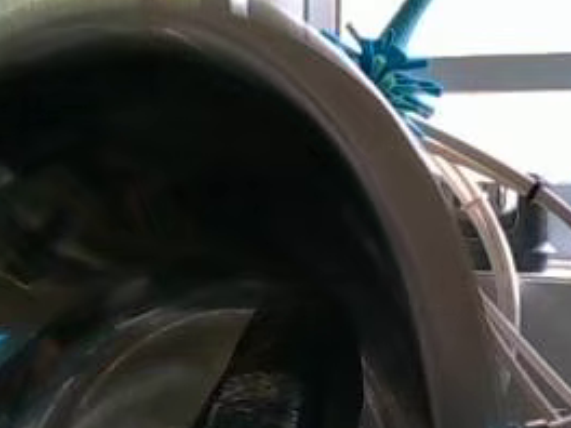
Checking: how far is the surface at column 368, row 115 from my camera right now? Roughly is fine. I'd say 0.09 m.
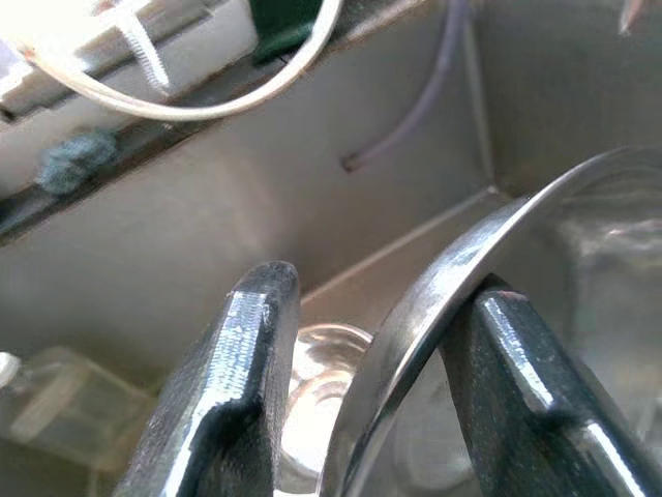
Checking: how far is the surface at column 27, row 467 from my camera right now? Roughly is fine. I'd say 0.36 m.
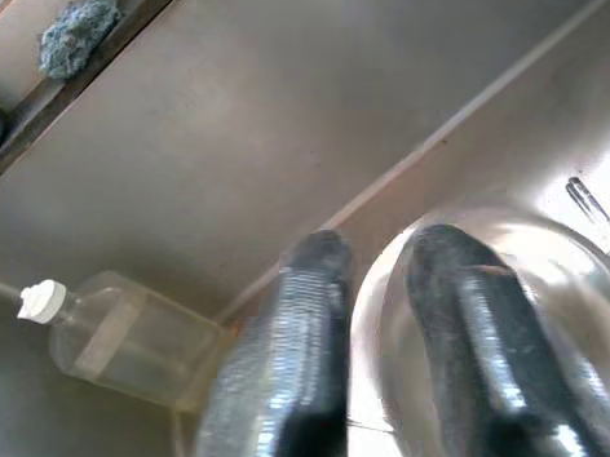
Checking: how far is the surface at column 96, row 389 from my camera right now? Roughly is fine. I'd say 0.41 m.
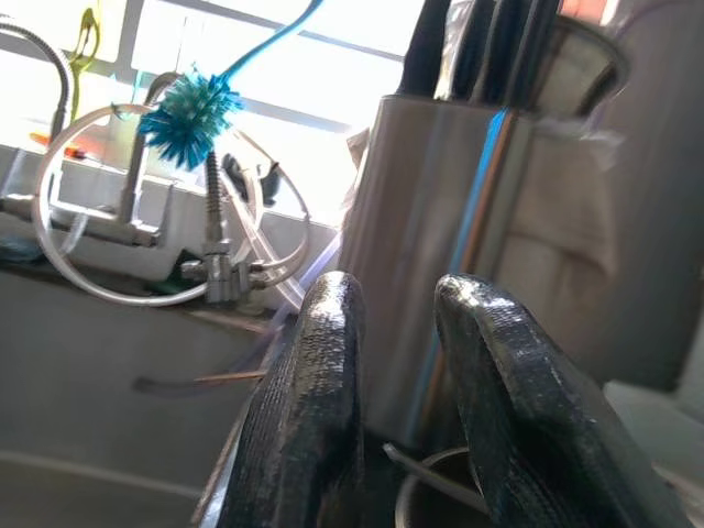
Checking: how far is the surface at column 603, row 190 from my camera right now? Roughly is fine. I'd say 0.43 m.
